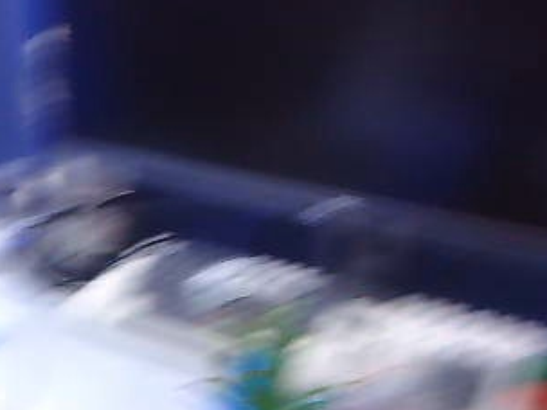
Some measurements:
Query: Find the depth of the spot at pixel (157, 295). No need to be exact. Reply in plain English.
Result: It's roughly 84 cm from the lens.
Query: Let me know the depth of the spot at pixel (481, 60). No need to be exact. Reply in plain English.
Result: The depth is 62 cm.
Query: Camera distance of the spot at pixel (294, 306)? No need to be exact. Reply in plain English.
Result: Roughly 82 cm.
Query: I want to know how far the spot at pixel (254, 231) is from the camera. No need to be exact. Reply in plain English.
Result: That's 93 cm.
